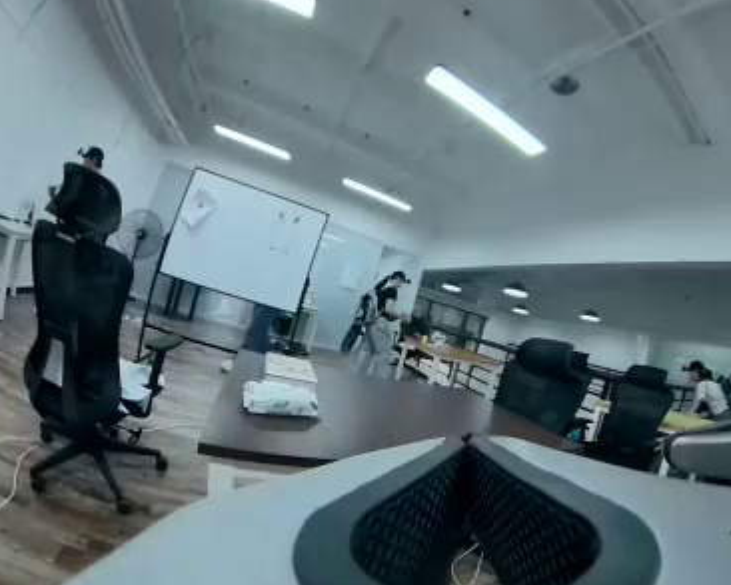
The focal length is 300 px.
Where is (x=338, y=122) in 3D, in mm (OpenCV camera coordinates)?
(-574, -2875, 4891)

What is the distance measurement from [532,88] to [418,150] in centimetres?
272.5

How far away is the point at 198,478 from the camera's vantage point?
141.3 cm

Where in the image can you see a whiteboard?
(250,240)

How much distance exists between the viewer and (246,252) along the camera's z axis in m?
2.544

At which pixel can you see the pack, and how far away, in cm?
(282, 398), 76.8 cm

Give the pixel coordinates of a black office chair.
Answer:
[80, 346]

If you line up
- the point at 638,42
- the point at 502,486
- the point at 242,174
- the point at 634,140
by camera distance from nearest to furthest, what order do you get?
1. the point at 502,486
2. the point at 638,42
3. the point at 634,140
4. the point at 242,174

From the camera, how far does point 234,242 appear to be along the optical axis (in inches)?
99.29

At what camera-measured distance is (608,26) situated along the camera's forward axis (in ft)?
3.915

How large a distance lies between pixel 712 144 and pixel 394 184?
203.93 inches

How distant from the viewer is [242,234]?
2531mm

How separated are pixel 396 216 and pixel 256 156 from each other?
2.896 m

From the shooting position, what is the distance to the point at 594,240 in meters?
2.611

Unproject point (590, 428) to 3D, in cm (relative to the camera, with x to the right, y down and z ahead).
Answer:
(178.2, 117.4, 191.1)

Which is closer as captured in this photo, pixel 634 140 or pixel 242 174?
pixel 634 140

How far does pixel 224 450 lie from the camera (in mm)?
551

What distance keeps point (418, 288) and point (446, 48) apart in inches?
156.28

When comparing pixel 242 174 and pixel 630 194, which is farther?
pixel 242 174

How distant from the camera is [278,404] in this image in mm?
757
